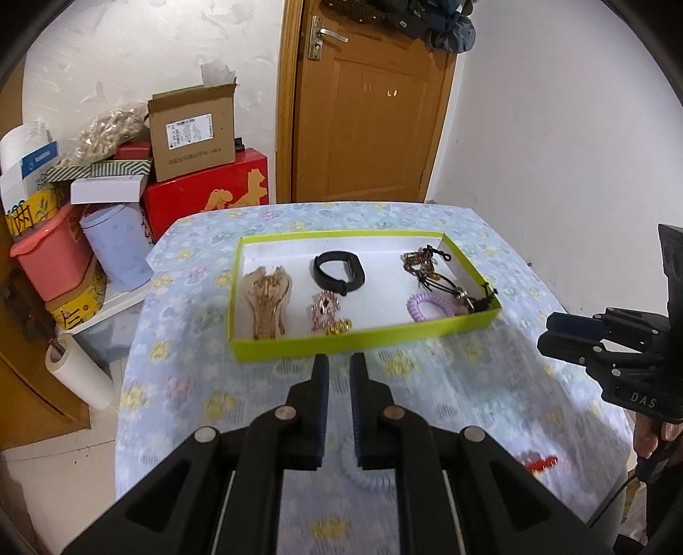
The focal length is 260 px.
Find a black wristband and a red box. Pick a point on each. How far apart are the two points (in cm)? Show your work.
Black wristband: at (325, 282), depth ≈ 27.9 cm
Red box: at (238, 184), depth ≈ 71.3 cm
Difference in the image plane ≈ 43.4 cm
Depth difference = 71.3 − 27.9 = 43.4 cm
Total distance = √(difference in the image plane² + depth difference²) = √(43.4² + 43.4²) = 61.4 cm
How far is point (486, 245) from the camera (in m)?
0.410
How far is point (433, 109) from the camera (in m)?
1.037
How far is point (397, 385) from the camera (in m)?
0.215
